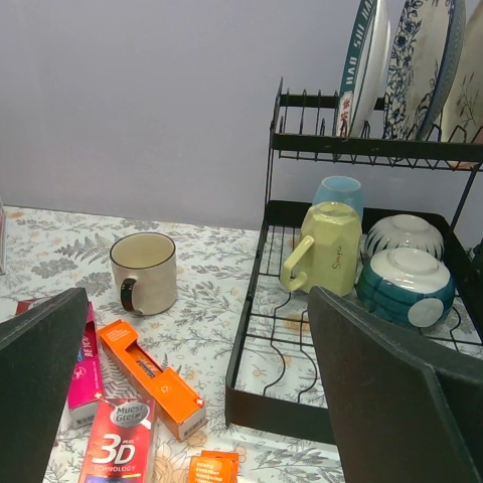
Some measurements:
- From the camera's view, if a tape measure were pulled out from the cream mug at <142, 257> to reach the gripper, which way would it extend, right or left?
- Right.
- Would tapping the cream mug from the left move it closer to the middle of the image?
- Yes.
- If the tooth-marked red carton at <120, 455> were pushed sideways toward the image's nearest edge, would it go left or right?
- Left.
